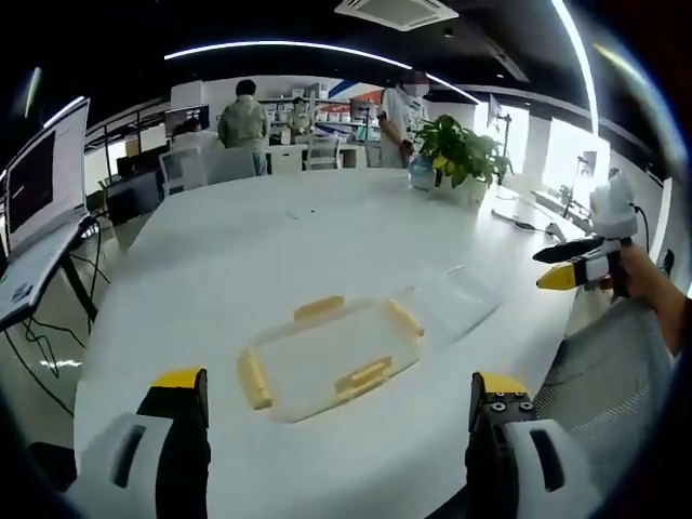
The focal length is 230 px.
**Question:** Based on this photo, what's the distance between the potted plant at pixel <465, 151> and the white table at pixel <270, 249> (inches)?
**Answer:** It's about 29.1 in.

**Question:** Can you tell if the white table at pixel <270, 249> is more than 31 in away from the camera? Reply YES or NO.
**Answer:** NO.

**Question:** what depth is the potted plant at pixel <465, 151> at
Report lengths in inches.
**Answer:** Roughly 26.1 in.

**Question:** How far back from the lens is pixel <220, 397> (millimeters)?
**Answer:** The depth is 173 mm.

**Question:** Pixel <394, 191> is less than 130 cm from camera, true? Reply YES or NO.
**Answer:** YES.

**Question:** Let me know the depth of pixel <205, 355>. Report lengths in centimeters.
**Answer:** Roughly 21.1 cm.

